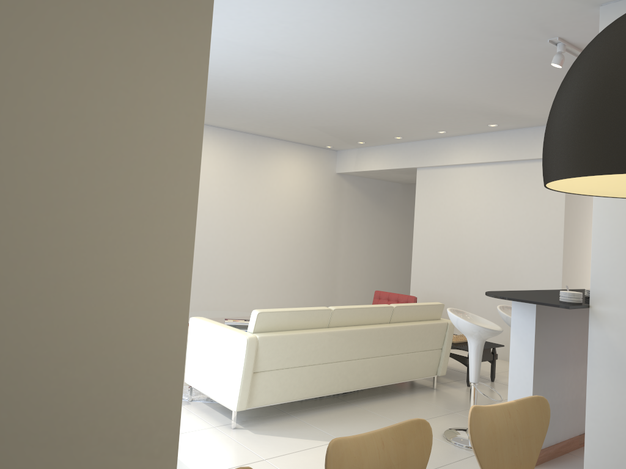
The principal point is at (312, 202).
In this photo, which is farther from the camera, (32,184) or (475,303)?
(475,303)

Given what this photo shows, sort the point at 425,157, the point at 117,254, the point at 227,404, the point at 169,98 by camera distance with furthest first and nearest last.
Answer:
the point at 425,157 > the point at 227,404 > the point at 169,98 > the point at 117,254

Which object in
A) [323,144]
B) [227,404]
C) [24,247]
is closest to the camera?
[24,247]

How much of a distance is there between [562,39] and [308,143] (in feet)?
19.4

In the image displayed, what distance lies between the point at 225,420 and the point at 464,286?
4721mm

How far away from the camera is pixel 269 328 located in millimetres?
4332

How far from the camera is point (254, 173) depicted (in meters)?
9.22

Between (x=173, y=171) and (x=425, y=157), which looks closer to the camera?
(x=173, y=171)

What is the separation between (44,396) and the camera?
1814 millimetres

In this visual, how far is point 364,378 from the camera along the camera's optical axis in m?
5.00

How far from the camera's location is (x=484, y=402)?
536cm

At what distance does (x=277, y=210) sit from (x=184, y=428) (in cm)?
562

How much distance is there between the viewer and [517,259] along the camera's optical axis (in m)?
7.40

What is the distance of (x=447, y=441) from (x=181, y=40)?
143 inches

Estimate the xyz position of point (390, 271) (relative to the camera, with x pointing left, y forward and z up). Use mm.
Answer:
(-1632, 11331, -1444)

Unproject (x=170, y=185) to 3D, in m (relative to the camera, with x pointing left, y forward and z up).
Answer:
(0.55, 2.10, 0.07)

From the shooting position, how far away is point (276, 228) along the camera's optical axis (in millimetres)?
9498

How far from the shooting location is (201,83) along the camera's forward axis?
2.19 m

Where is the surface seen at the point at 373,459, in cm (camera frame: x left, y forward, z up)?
(-21, 184, -88)

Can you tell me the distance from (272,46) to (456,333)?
17.3ft

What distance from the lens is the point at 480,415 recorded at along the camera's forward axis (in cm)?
220

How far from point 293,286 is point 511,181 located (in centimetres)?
421

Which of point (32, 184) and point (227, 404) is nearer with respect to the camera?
point (32, 184)
